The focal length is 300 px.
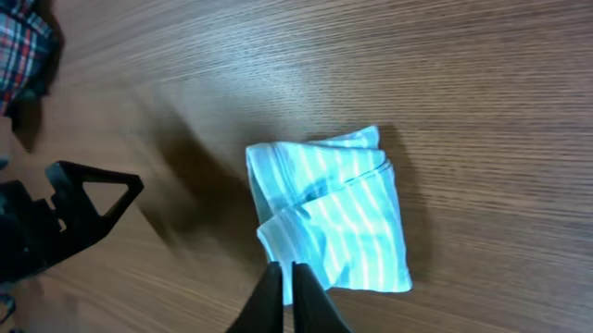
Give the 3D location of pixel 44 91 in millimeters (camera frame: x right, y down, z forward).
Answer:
(-332, -99, 396)

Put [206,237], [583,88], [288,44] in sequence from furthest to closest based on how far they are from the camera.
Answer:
1. [206,237]
2. [288,44]
3. [583,88]

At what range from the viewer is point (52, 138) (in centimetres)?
41.5

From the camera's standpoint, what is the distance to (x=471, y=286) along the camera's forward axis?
205 mm

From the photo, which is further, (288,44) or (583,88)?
(288,44)

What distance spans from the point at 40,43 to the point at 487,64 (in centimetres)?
45.0

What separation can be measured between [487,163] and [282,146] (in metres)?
0.131

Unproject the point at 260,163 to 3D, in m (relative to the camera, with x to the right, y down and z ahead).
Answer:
(-0.022, -0.002, 0.204)

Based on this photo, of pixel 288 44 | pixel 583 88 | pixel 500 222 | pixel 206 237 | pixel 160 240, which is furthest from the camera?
pixel 160 240

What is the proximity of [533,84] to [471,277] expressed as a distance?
129 millimetres

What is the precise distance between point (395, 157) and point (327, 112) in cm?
5.9

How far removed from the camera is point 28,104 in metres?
0.424

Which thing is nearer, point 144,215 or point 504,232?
point 504,232

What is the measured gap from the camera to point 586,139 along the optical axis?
0.525ft

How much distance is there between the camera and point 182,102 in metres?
0.287

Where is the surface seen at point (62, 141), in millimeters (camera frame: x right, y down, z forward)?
(-314, -33, 405)

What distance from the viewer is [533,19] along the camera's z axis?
15.9cm

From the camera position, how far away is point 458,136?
0.188 m

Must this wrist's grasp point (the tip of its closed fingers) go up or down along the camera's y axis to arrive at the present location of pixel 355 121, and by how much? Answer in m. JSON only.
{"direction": "up", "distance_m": 0.066}

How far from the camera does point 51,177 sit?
218mm

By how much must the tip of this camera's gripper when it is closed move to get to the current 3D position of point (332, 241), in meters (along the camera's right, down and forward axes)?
(0.027, 0.019, 0.116)

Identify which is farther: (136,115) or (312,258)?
(136,115)

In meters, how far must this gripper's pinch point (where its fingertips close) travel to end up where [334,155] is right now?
0.115

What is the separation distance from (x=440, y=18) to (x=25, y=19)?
434 millimetres

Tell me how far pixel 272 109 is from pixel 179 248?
8.07 inches

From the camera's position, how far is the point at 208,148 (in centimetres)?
28.6

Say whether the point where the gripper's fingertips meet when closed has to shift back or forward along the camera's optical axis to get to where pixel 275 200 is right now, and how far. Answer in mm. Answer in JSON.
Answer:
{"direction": "forward", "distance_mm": 113}
